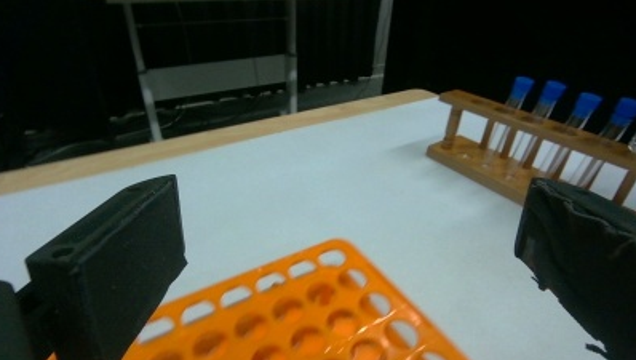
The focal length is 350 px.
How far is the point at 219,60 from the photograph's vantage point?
6.535 ft

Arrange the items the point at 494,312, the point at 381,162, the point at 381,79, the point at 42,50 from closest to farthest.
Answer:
the point at 494,312 < the point at 381,162 < the point at 42,50 < the point at 381,79

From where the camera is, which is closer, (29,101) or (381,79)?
(29,101)

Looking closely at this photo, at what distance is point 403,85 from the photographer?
1.592m

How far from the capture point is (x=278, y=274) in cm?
22.1

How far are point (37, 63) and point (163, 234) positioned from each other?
185.5 centimetres

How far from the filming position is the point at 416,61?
1482mm

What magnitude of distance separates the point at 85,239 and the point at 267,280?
0.170 meters

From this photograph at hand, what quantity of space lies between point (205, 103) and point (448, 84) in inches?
59.45

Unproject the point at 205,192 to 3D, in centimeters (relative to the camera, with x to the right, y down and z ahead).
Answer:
(-12.2, 1.4, 37.7)

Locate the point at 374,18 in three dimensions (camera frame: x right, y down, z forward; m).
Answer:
(0.421, -1.200, 2.562)

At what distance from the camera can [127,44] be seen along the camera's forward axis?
1.825 m

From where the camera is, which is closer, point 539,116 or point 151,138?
point 539,116

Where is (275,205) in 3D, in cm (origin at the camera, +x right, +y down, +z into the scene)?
(-4.4, 2.6, 36.1)

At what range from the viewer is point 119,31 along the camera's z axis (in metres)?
1.781

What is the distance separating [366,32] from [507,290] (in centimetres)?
260.6

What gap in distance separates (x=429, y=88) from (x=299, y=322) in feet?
4.669

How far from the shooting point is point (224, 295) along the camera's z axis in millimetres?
211

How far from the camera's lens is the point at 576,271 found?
7.2cm

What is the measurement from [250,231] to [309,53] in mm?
2285

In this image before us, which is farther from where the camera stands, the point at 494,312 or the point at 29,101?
the point at 29,101

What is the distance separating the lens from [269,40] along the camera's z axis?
2097mm

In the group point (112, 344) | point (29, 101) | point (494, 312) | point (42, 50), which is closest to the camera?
point (112, 344)
